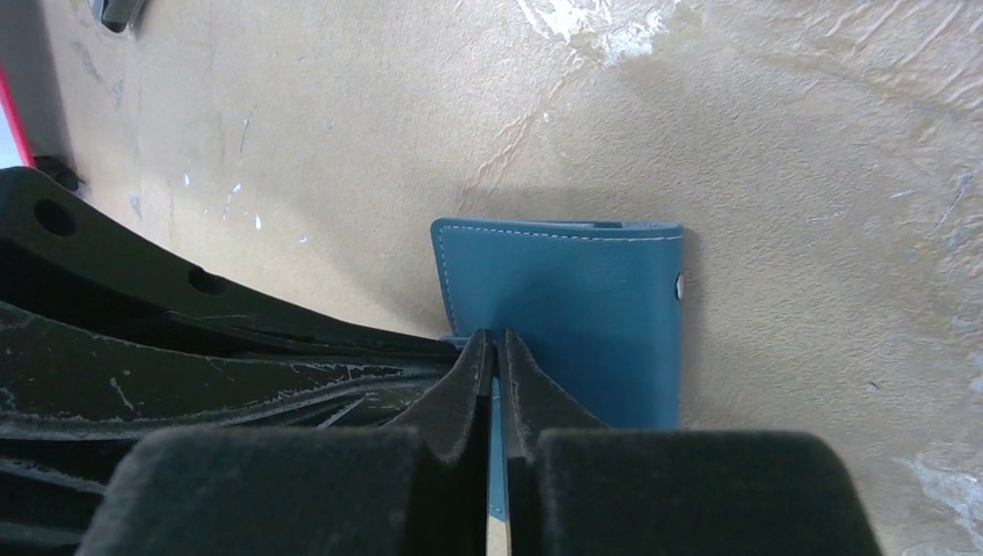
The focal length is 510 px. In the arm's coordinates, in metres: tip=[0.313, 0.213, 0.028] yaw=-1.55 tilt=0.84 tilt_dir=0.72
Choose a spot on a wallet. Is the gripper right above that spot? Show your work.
Wallet: pixel (572, 283)
Where the gripper would land: (532, 318)
Error right in the picture ≈ 0.021 m
Error up in the picture ≈ 0.020 m
Picture right, in the arm's axes = (cos(yaw), sin(yaw)) = (cos(-1.55), sin(-1.55)) = (0.021, -1.000)
Picture up, in the arm's axes = (-sin(yaw), cos(yaw)) = (1.000, 0.021)
Move = error right × picture right + error up × picture up = 0.021 × (0.021, -1.000) + 0.020 × (1.000, 0.021) = (0.020, -0.021) m
New position = tip + move = (0.313, 0.213) + (0.020, -0.021) = (0.333, 0.192) m
Length of the move = √(0.020² + (-0.021)²) = 0.029 m
Lined up (within 0.02 m)? 0.029 ≥ 0.02, so no
